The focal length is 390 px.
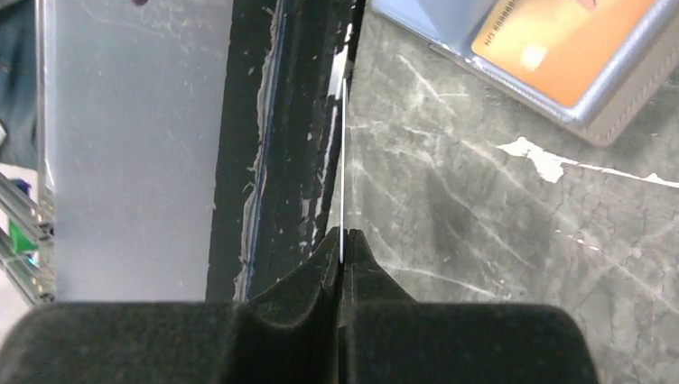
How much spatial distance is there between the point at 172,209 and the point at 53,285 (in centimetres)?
39.4

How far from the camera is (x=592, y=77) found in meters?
0.160

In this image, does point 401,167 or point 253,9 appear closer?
point 401,167

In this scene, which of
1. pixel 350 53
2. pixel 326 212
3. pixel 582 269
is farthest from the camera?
pixel 326 212

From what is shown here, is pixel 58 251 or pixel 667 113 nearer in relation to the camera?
pixel 667 113

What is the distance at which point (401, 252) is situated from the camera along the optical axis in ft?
0.798

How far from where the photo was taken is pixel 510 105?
19.5cm

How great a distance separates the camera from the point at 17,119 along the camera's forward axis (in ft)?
2.737

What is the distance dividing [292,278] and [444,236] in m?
0.148

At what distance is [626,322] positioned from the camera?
0.172 metres

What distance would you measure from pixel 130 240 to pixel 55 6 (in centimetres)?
33.6

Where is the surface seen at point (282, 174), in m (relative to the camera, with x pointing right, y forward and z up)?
(-0.043, 0.301, 0.013)

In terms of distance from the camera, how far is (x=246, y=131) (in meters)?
0.314

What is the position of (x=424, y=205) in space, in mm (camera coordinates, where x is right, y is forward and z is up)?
(51, 230, -8)

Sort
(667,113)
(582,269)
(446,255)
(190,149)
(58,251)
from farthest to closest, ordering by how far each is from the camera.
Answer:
(58,251)
(190,149)
(446,255)
(582,269)
(667,113)

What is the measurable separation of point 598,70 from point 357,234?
0.125 metres

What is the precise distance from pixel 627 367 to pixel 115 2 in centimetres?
53.8

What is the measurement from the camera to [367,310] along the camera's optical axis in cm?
3.3

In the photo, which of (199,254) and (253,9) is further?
(199,254)

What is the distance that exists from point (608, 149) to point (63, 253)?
0.689 meters

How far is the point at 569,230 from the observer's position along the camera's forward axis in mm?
183

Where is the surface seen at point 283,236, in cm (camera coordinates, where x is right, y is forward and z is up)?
(-4.3, 30.6, -3.4)

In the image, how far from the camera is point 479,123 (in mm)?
206
